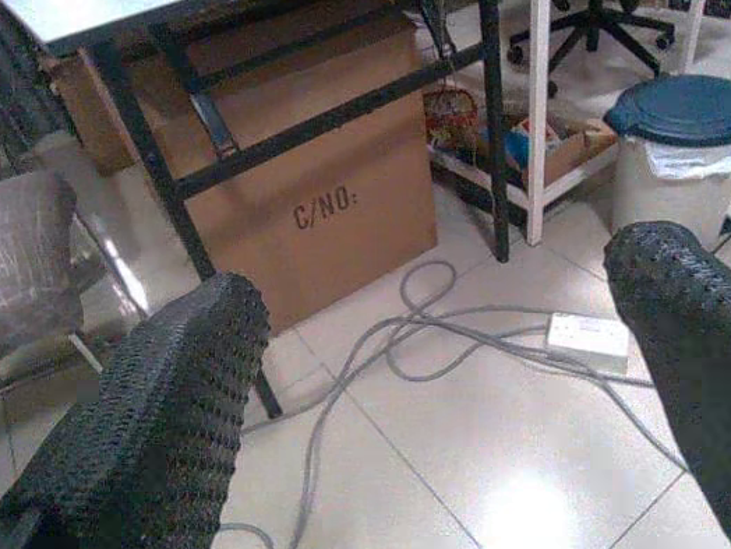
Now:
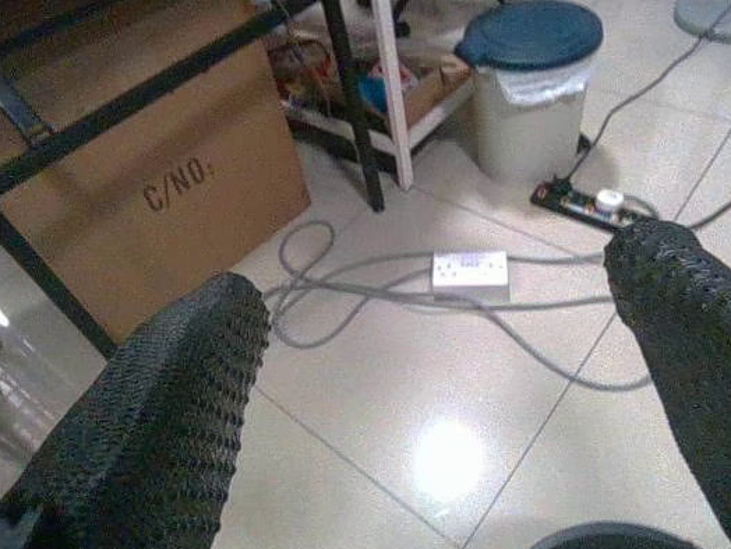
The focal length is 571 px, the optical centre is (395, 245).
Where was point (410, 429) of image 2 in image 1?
[504, 481]
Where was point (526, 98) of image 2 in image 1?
[673, 172]
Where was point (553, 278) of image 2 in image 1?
hidden
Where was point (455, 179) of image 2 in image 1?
[585, 242]
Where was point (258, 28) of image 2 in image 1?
[422, 79]
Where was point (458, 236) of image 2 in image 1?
[580, 299]
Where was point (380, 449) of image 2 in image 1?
[471, 494]
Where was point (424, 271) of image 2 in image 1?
[541, 328]
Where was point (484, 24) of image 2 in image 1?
[638, 94]
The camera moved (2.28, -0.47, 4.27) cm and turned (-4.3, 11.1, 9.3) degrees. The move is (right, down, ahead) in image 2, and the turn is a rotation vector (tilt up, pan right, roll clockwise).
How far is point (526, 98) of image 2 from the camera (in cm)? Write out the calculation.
Match in image 1: (673, 172)
Lens distortion: small
Corrected for the turn = (673, 172) rotated by (4.3, -11.1, -9.3) degrees = (532, 101)
Shift in x = 532 - 526 = 6 px, too small to triangulate
Depth ~ 101.8 cm
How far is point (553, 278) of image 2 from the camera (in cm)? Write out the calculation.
Match in image 1: hidden, so can't triangulate
Depth ~ 101.5 cm
